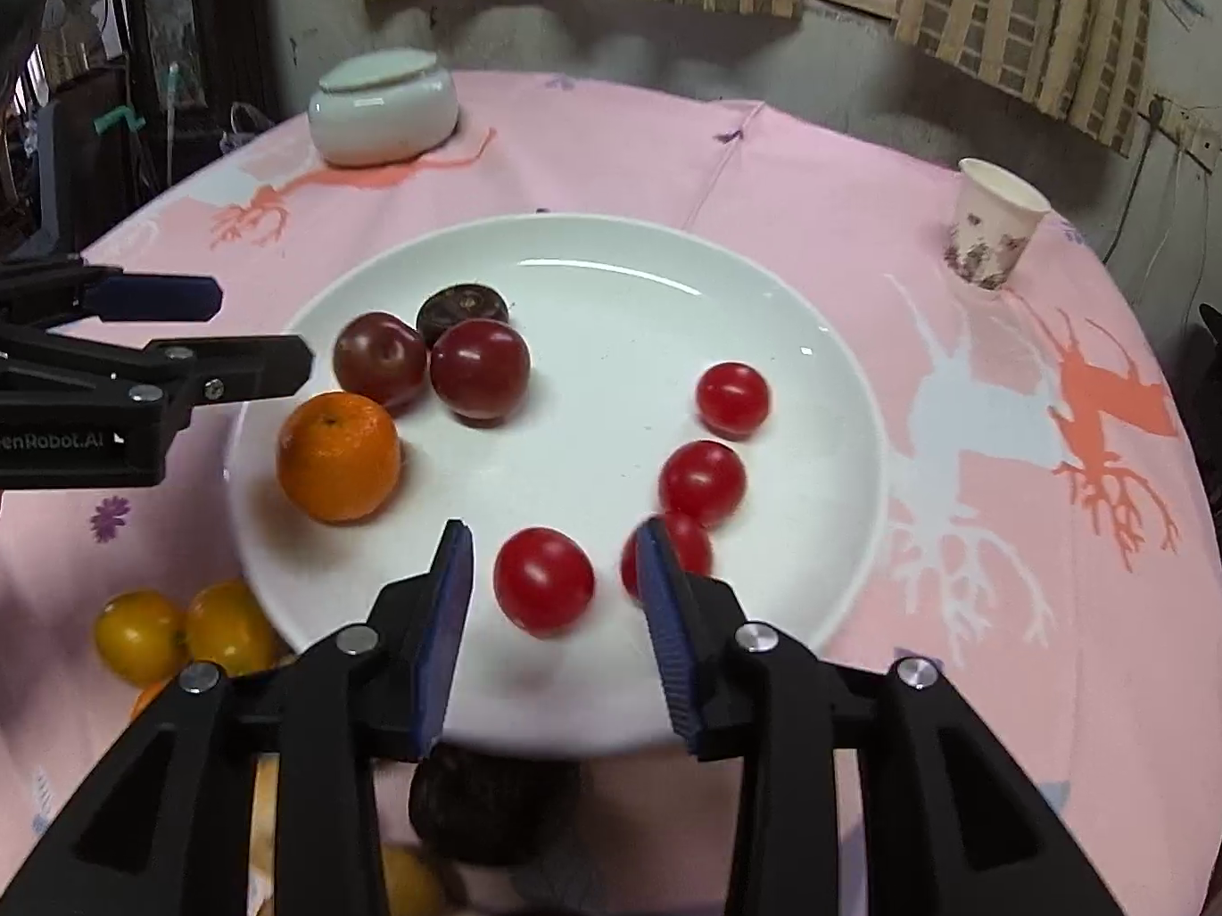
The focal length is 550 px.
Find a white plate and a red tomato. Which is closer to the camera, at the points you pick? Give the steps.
White plate: at (622, 311), depth ≈ 27.0 cm
Red tomato: at (543, 577), depth ≈ 15.2 cm
Compare the depths: 15.2 < 27.0
Closer: red tomato
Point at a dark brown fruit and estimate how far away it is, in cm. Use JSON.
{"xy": [458, 303], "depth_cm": 24.6}
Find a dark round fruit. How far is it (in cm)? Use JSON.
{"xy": [474, 806], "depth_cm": 11.7}
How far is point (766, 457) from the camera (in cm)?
21.2
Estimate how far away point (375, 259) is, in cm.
26.2
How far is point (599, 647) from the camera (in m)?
0.162
